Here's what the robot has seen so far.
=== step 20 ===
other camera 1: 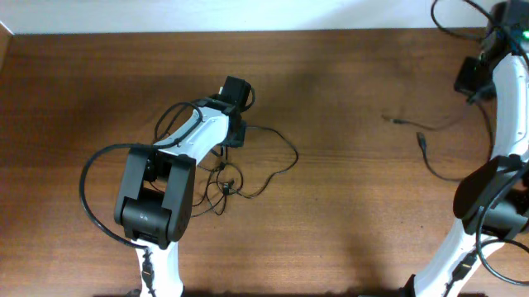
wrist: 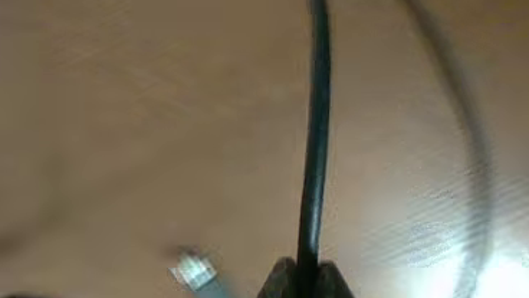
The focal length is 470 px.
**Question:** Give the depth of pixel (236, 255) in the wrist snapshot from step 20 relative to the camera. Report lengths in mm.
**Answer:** 272

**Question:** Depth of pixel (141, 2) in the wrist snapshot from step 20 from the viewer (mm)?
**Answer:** 248

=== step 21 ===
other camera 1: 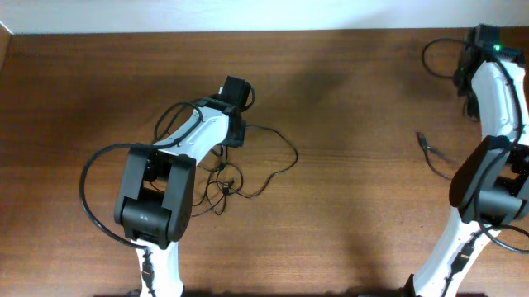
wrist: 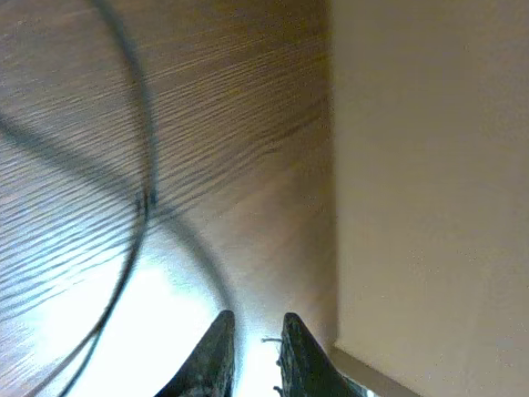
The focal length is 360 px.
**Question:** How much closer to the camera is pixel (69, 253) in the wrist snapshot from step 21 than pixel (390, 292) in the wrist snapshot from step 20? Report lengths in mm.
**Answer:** 86

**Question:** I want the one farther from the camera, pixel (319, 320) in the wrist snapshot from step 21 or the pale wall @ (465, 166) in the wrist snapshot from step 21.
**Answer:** pixel (319, 320) in the wrist snapshot from step 21

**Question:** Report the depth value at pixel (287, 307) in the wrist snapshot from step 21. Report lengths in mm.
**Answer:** 411

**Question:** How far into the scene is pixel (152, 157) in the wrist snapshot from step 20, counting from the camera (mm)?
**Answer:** 260

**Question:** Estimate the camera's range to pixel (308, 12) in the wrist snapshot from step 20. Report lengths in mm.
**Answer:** 254

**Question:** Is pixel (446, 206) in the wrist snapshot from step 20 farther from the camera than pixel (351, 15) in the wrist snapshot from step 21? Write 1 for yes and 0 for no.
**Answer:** 0

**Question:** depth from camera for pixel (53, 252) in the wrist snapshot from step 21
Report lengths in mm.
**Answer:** 190

